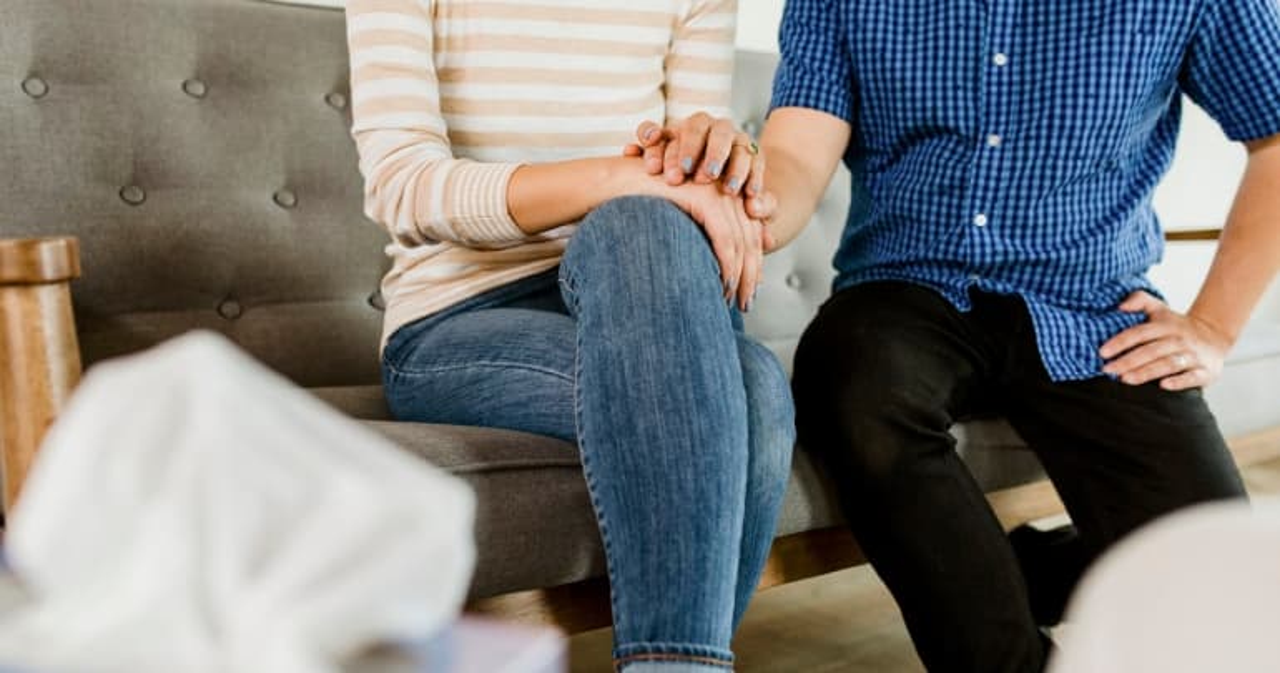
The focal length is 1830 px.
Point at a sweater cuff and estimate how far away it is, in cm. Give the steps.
Pixel: (482, 203)
Opposite edges: (467, 162), (496, 241)
Size in pixels = √((496 - 467)² + (241 - 162)²) = 84 px
Actual size ≈ 9.0 cm
Distance = focal length · actual size / size in pixels = 1830 · 9.0 / 84 = 196.1 cm
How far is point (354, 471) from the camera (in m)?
1.101
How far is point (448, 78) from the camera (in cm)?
214.0
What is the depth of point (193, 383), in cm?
110.1
